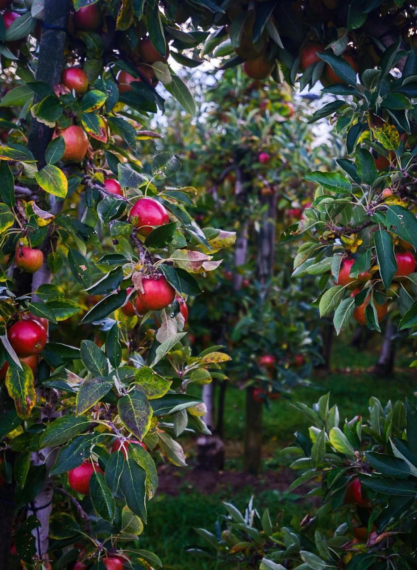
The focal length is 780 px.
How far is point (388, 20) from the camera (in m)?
1.52
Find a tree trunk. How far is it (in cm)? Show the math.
Pixel: (264, 285)
Edges: (251, 472), (269, 196)
Span in pixels = √((269 − 251)² + (472 − 196)²) = 277 px
Physical span ≈ 125.4 cm
Distance from the camera = focal length × physical span / span in pixels = 780 × 125.4 / 277 = 353.1 cm
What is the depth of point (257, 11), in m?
1.51
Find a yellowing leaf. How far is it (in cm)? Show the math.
Pixel: (384, 132)
Edges: (370, 116), (397, 148)
Span in pixels = √((397 − 370)² + (148 − 116)²) = 42 px
Physical span ≈ 7.4 cm
Distance from the camera = focal length × physical span / span in pixels = 780 × 7.4 / 42 = 137.4 cm
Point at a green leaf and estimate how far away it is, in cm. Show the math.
Pixel: (134, 487)
Edges: (128, 455), (144, 521)
Span in pixels = √((144 − 128)² + (521 − 455)²) = 68 px
Physical span ≈ 10.4 cm
Distance from the camera = focal length × physical span / span in pixels = 780 × 10.4 / 68 = 119.3 cm
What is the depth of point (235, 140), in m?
3.52
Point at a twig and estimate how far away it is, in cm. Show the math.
Pixel: (78, 509)
Edges: (61, 486), (91, 535)
Span in pixels = √((91 − 61)² + (535 − 486)²) = 57 px
Physical span ≈ 10.8 cm
Distance from the camera = focal length × physical span / span in pixels = 780 × 10.8 / 57 = 147.8 cm
